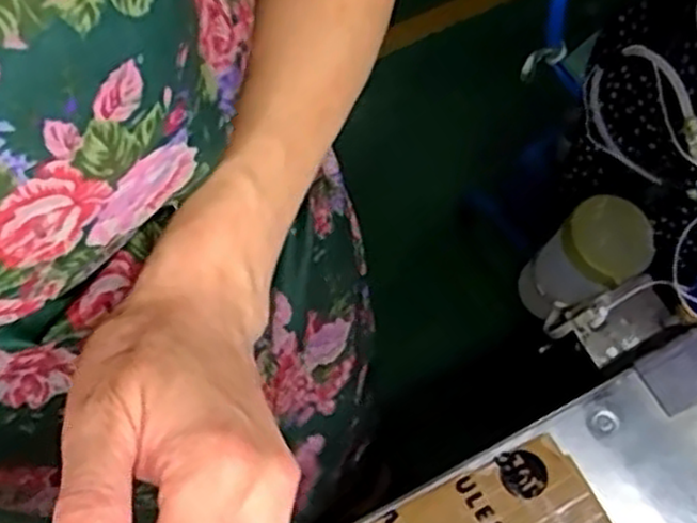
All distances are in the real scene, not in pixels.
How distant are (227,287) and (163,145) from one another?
64 millimetres

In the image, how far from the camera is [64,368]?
13.28 inches

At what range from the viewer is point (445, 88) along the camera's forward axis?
155.9cm

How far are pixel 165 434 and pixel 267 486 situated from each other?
1.31 inches

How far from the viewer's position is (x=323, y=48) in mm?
337

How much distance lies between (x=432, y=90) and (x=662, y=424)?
3.533ft

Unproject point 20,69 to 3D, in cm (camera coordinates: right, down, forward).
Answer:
(-7.7, -4.5, 19.2)

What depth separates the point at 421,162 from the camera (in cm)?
158.8

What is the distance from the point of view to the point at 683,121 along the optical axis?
56.0 cm

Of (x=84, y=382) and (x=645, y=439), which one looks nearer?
(x=84, y=382)

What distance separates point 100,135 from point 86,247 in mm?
48

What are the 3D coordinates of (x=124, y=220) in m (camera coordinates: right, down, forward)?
(-0.072, -0.013, 0.263)

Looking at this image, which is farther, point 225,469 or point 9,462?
point 9,462

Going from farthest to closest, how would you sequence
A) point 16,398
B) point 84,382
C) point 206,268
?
point 16,398, point 206,268, point 84,382

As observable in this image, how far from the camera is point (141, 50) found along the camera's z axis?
21.4cm

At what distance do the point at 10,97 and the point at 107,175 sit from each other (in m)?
0.05

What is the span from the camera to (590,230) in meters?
0.66

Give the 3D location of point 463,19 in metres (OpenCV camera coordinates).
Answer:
(0.217, -0.456, 1.558)

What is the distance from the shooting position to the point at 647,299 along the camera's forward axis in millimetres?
690

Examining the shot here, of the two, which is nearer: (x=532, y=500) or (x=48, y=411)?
(x=48, y=411)

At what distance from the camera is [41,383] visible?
335 millimetres

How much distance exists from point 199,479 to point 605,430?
440 mm

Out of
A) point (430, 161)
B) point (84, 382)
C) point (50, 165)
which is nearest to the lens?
point (50, 165)
